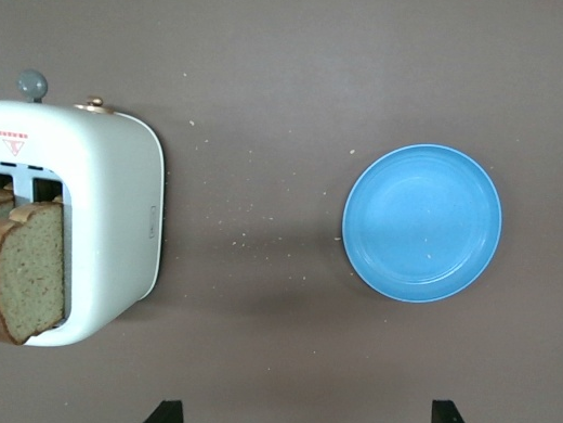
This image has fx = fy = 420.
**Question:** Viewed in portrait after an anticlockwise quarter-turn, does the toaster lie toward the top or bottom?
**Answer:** Bottom

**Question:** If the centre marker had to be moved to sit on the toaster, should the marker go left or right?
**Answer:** Left

